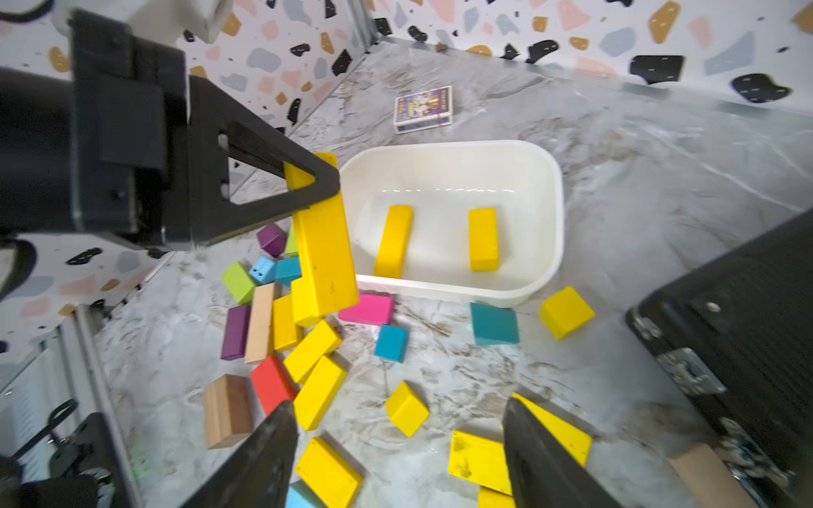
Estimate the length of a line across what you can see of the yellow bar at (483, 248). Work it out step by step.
Real span ~ 6.3 cm
Edge pixels: (482, 208), (485, 271)
Apparent span = sqrt((485 - 482)**2 + (271 - 208)**2) = 63 px
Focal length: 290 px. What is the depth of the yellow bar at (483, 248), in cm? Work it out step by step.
Distance = focal length * real span / apparent span = 290 * 6.3 / 63 = 29.0 cm
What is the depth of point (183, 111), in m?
0.110
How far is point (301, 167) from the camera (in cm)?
15.3
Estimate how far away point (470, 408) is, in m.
0.260
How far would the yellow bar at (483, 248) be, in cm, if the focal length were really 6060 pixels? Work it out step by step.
Distance = focal length * real span / apparent span = 6060 * 6.3 / 63 = 606.0 cm
